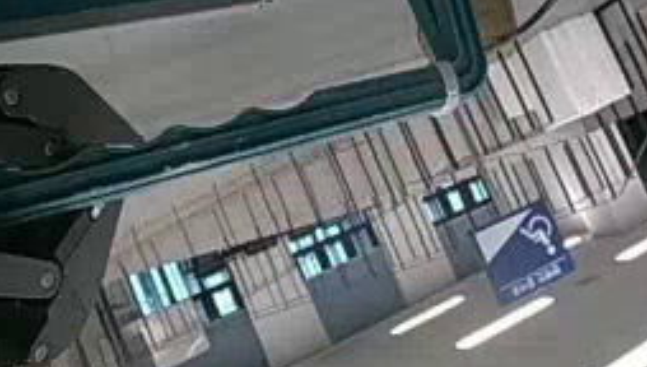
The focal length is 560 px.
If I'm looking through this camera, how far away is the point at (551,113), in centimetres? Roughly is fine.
475 cm
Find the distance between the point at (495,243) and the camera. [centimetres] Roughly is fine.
366 cm
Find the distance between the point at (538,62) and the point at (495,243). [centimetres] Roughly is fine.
199 cm
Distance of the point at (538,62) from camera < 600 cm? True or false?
true
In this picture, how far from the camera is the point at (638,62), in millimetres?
5196 mm
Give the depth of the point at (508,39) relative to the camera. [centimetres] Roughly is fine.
173 cm
